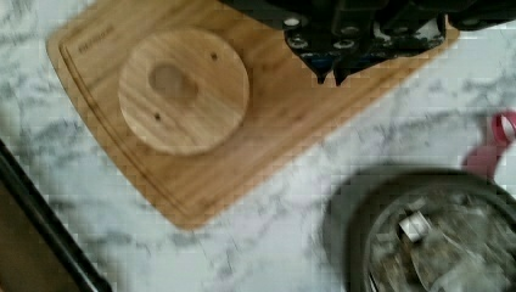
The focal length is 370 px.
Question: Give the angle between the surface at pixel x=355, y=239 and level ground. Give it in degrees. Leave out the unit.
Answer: 51

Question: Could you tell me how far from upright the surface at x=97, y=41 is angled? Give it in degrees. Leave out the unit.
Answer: 85

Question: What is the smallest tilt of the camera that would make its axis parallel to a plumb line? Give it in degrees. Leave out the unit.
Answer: 2

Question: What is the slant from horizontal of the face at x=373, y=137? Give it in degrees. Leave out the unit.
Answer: 0

